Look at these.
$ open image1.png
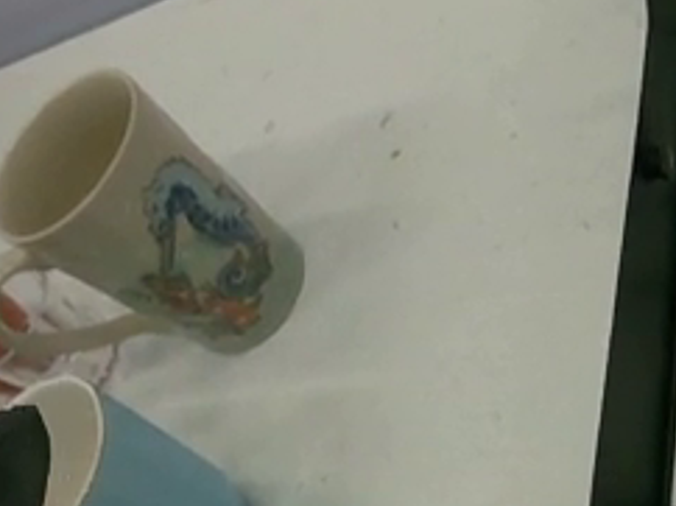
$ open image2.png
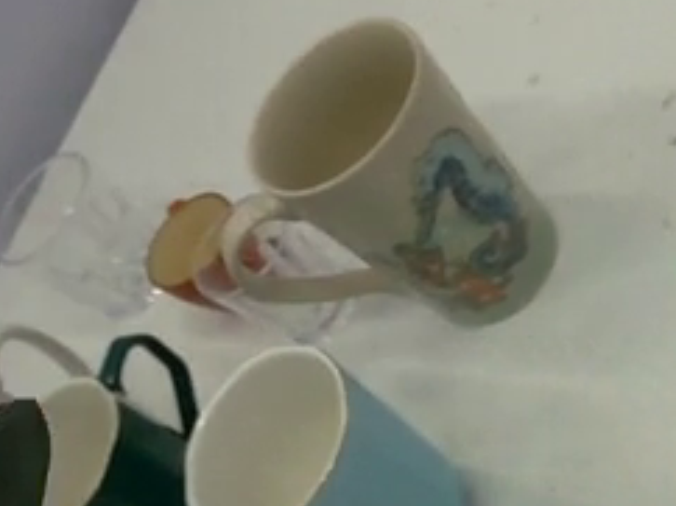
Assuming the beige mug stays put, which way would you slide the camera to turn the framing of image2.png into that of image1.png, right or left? right
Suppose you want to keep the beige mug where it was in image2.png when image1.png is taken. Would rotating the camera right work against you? yes
